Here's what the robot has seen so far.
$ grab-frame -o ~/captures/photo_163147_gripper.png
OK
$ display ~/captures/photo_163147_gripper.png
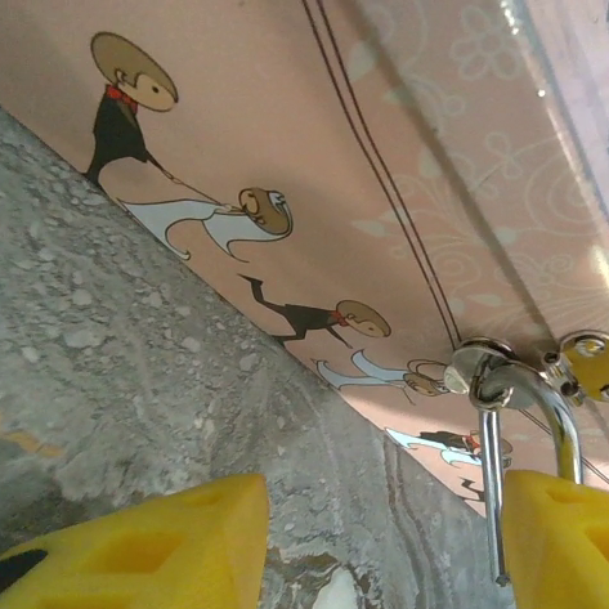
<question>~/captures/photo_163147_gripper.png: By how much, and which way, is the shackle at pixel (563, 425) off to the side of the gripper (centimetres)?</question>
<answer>3 to the right</answer>
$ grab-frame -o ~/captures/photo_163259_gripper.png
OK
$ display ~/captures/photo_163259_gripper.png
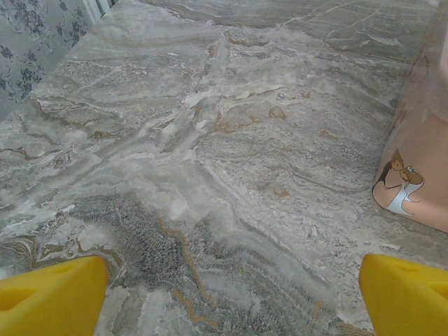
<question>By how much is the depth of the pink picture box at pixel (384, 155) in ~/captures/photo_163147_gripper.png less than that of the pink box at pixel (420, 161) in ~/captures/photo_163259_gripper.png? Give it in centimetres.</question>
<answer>6</answer>
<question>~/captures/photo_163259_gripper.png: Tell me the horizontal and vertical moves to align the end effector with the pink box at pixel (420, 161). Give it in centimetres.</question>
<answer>9 to the right and 2 up</answer>
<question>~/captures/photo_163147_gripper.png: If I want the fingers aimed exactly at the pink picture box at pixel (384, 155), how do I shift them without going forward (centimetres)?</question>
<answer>0 to the right and 6 up</answer>
